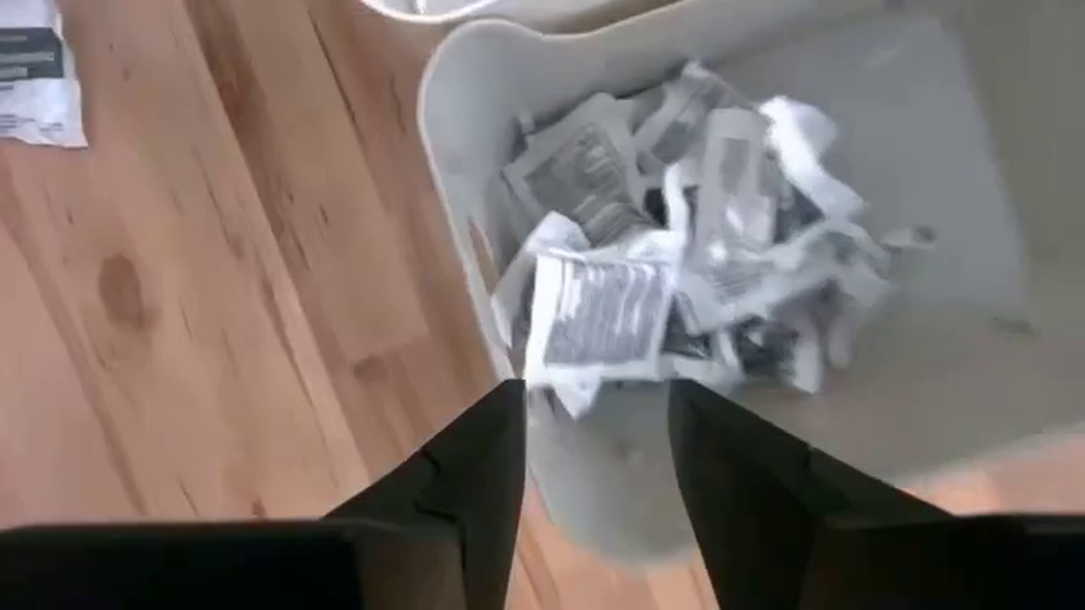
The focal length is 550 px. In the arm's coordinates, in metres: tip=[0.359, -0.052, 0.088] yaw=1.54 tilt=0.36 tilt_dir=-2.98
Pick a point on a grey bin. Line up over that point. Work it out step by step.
Grey bin: pixel (950, 339)
Where the gripper would land: (600, 364)
Error right in the picture ≈ 0.129 m
Error up in the picture ≈ 0.005 m
Picture right, in the arm's axes = (cos(yaw), sin(yaw)) = (cos(1.54), sin(1.54)) = (0.031, 1.000)
Picture up, in the arm's axes = (-sin(yaw), cos(yaw)) = (-1.000, 0.031)
Move = error right × picture right + error up × picture up = 0.129 × (0.031, 1.000) + 0.005 × (-1.000, 0.031) = (-0.001, 0.129) m
Target = tip + move = (0.359, -0.052) + (-0.001, 0.129) = (0.358, 0.077) m
Distance to move = √((-0.001)² + 0.129²) = 0.129 m
Lined up to begin with (within 0.02 m)? 0.129 ≥ 0.02, so no
